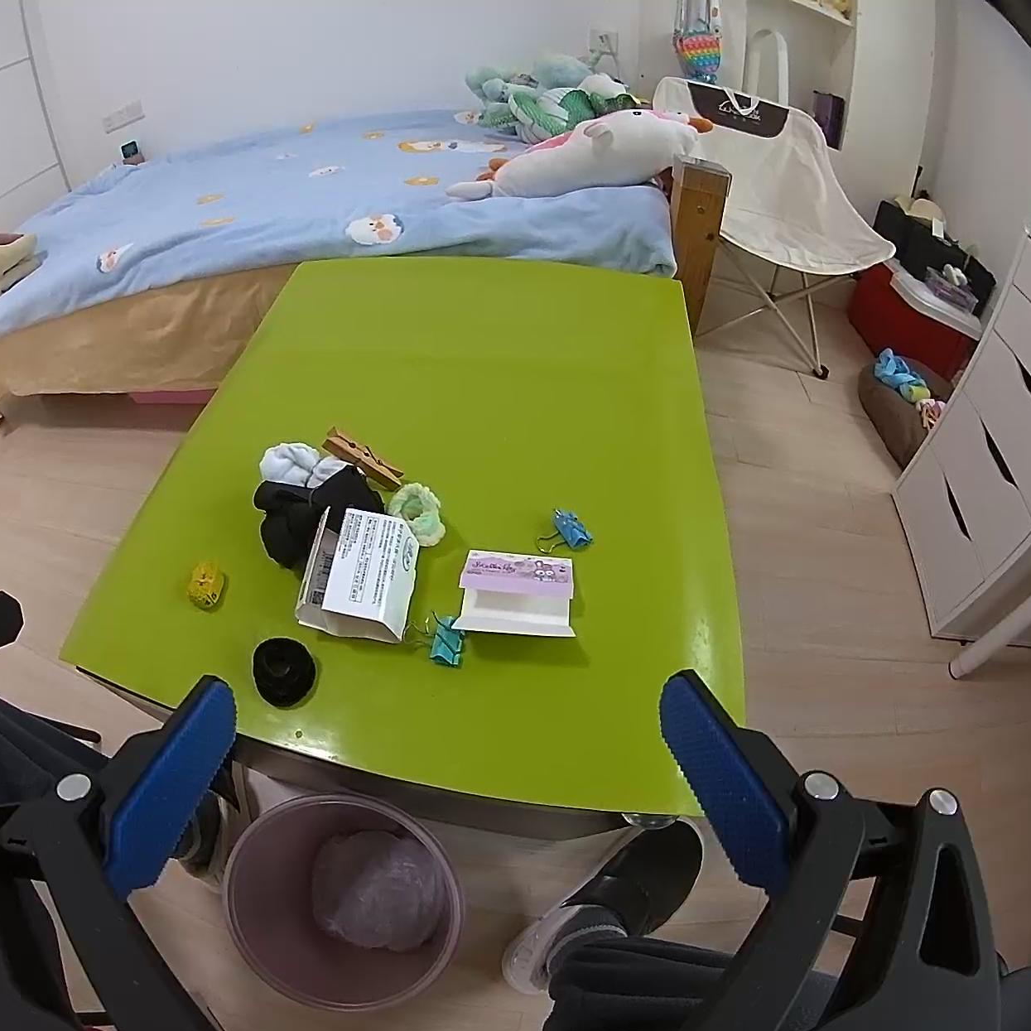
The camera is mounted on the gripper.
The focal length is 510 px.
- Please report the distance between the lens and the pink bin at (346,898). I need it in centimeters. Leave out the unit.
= 47
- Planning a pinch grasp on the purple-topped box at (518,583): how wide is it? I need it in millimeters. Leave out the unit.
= 66
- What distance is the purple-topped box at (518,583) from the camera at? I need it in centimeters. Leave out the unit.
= 29
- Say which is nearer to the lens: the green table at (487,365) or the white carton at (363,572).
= white carton
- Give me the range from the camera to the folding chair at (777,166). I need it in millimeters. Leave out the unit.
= 880
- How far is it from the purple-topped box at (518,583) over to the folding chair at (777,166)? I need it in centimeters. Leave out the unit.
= 147
